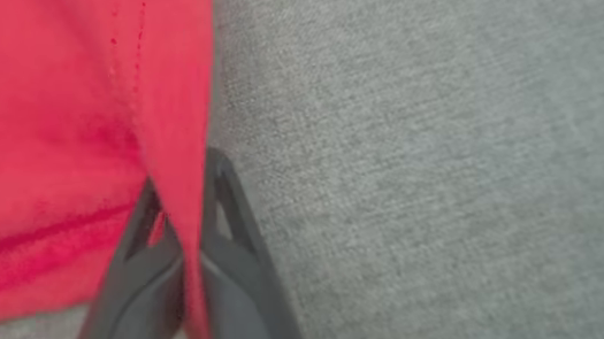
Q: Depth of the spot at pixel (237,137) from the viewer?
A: It's about 0.117 m away.
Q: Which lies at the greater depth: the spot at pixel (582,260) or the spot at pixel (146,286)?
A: It's the spot at pixel (582,260).
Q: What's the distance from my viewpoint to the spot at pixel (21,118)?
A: Maybe 0.115 m.
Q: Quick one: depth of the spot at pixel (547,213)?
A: The spot at pixel (547,213) sits about 0.109 m away.
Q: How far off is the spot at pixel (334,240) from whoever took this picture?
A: That's 0.110 m.
